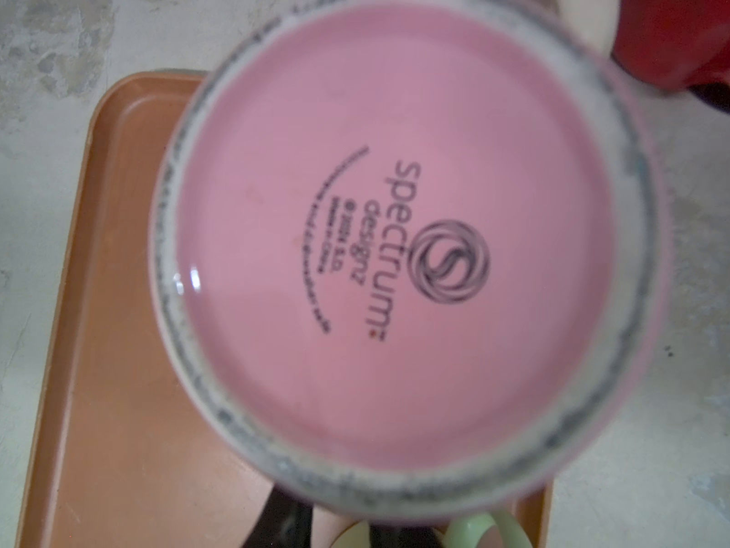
the spot at pixel <158, 141> distance to camera (inches) ... 6.9
depth to the spot at pixel <156, 369> (inches) ... 6.7
depth of the spot at pixel <119, 326> (inches) ... 6.8
